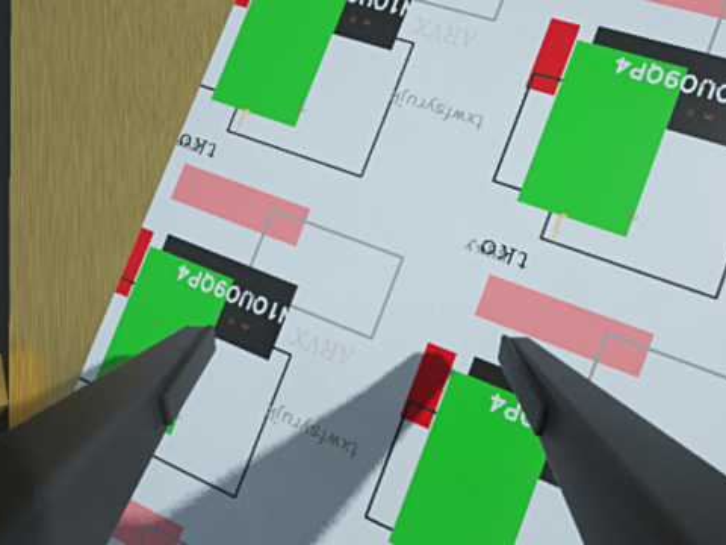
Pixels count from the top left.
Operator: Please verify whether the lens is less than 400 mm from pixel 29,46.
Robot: yes
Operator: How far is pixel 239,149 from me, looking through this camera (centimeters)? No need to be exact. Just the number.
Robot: 15
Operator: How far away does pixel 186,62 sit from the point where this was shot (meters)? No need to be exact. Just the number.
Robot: 0.16
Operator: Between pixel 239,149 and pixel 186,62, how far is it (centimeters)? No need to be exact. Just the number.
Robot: 4
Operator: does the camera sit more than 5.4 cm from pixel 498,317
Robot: yes
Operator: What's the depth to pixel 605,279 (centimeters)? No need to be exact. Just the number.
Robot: 13
